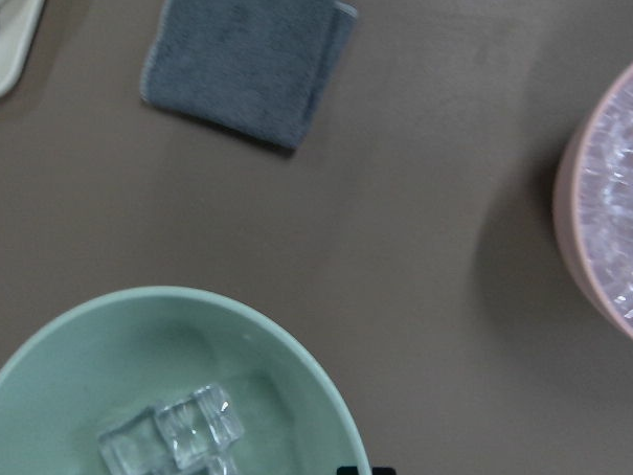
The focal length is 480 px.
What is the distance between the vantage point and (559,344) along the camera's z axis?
35.0cm

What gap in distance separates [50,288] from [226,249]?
13.5 cm

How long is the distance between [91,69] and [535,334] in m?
0.38

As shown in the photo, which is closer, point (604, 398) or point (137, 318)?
point (137, 318)

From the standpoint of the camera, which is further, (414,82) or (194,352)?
(414,82)

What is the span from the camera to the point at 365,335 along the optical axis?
1.167 feet

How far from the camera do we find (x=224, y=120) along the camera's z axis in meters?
0.35

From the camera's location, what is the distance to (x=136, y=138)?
36.4cm

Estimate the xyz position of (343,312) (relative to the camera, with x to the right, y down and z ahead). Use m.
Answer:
(0.020, 0.055, 0.356)

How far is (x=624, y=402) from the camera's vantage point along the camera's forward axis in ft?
1.14

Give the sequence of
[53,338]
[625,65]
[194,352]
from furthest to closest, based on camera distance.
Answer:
[625,65] > [194,352] > [53,338]

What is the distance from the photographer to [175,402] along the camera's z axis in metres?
0.20

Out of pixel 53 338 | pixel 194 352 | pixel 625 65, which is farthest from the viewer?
pixel 625 65

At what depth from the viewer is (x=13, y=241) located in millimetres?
367

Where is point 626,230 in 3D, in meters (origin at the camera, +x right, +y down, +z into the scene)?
(0.191, -0.004, 0.294)

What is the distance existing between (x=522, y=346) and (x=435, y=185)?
133 millimetres

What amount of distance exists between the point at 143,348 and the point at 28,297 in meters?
0.23

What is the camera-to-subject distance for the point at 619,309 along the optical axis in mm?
284

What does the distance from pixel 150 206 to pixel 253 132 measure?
9.6 centimetres

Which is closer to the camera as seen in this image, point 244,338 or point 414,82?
point 244,338

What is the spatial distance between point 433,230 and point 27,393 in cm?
26.9

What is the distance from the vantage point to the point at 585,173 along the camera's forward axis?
0.29 m

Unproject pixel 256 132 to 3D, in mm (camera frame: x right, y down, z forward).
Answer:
(-43, -76, 351)
